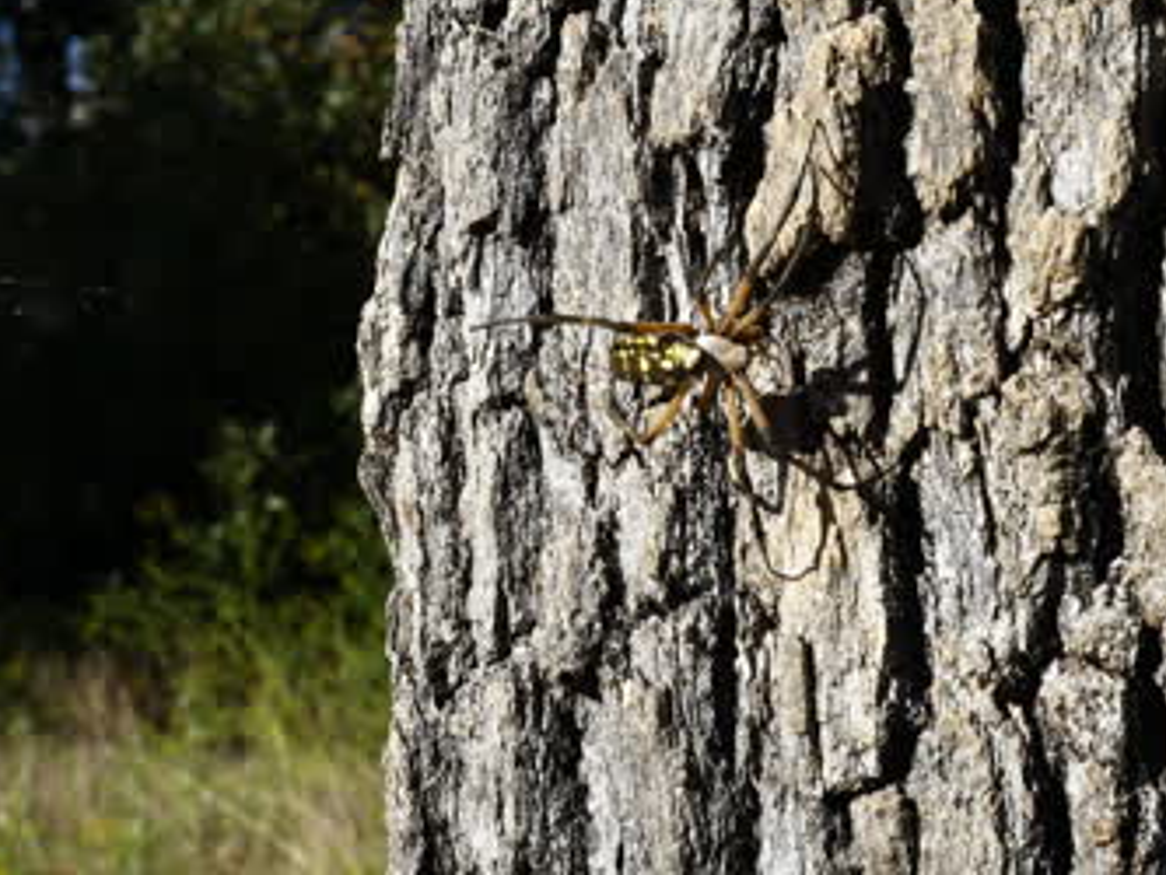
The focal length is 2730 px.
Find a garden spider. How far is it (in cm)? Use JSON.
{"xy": [702, 344], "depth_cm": 43.9}
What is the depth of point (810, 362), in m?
0.440
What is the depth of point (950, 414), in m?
0.430
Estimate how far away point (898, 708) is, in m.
0.437
